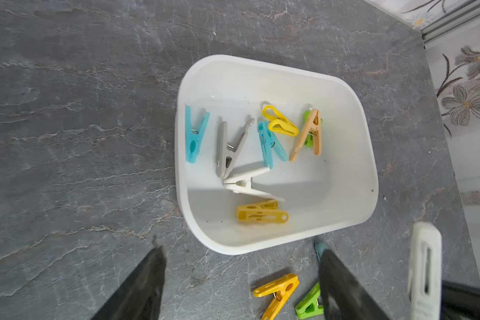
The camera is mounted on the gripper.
Operator: Which direction, left or right, would you tug the white storage box at pixel (328,185) to get it nearer the middle of the image?
Robot: left
Operator: To shrink the gap between the lime-green plastic clothespin at pixel (307,309) and the grey clothespin at pixel (228,153), which way in the picture should the lime-green plastic clothespin at pixel (307,309) be slid, left or right?
Robot: left
Operator: What sign is the white storage box at pixel (328,185)'s horizontal offset from centre if rightward counts as positive, negative or positive?
Robot: positive
Operator: To approach the lime-green plastic clothespin at pixel (307,309) from its side facing away from the gripper, should you come in from the left or right, in the camera's view?
Robot: right
Operator: Would a sideways shift to the camera's right take the gripper away from or toward the yellow clothespin at pixel (282,125)?
Robot: toward
